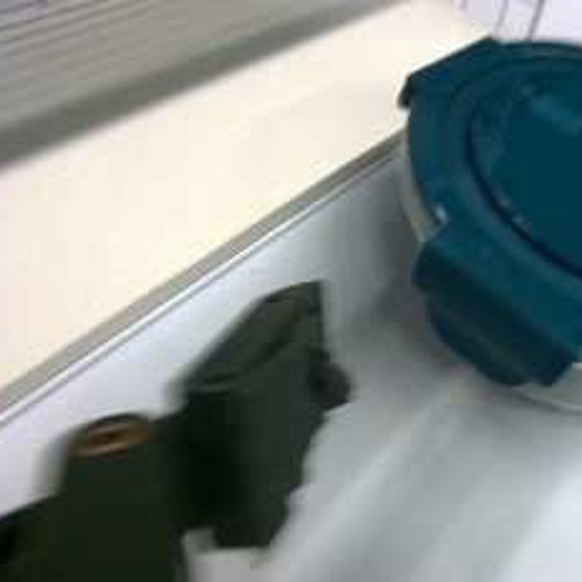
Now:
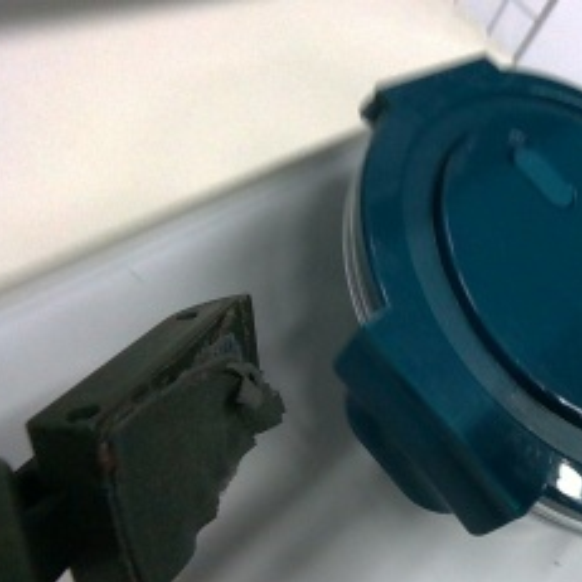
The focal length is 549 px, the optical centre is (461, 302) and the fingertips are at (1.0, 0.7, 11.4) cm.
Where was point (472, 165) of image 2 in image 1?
[494, 116]
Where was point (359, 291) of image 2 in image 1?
[421, 225]
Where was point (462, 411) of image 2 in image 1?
[515, 287]
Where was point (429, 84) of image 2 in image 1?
[447, 65]
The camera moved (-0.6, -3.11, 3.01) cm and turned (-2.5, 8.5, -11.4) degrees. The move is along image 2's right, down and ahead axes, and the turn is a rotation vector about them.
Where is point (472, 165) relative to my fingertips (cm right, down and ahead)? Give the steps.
In image 1: (494, 116)
Lens distortion: small
Without the rotation = (494, 116) rotated by (2.5, -8.5, 11.4) degrees = (452, 92)
Parallax in y = 92 - 165 = -73 px
Pixels from centre = 92 - 302 = -210 px
Depth = (focal length * move down - pixels from centre * move ahead) / parallax = (549 * (-3.11) - (-210) * 3.01) / (-73) = (-1707.39 - (-632.1)) / (-73) = -1075.29 / (-73) = 14.7 cm
Right of the camera = (x - centre x) * depth / focal length = (472 - 461) * 14.7 / 549 = 0.3 cm
Down from the camera = (y - centre y) * depth / focal length = (165 - 302) * 14.7 / 549 = -3.7 cm
From the fingertips = (right, down, depth) - fingertips = (0.3, -3.7, 14.7) - (1.0, 0.7, 11.4) = (-0.7, -4.4, 3.3) cm
Would the fingertips close on that exact spot? no
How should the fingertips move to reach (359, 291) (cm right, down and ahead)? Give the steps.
In image 1: (421, 225)
Lens distortion: small
Without the rotation = (421, 225) rotated by (2.5, -8.5, 11.4) degrees = (357, 184)
Parallax in y = 184 - 291 = -107 px
Pixels from centre = 184 - 302 = -118 px
Depth = (focal length * move down - pixels from centre * move ahead) / parallax = (549 * (-3.11) - (-118) * 3.01) / (-107) = (-1707.39 - (-355.18)) / (-107) = -1352.21 / (-107) = 12.6 cm
Right of the camera = (x - centre x) * depth / focal length = (359 - 461) * 12.6 / 549 = -2.3 cm
Down from the camera = (y - centre y) * depth / focal length = (291 - 302) * 12.6 / 549 = -0.3 cm
From the fingertips = (right, down, depth) - fingertips = (-2.3, -0.3, 12.6) - (1.0, 0.7, 11.4) = (-3.3, -1.0, 1.2) cm
Would the fingertips close on that exact spot? no
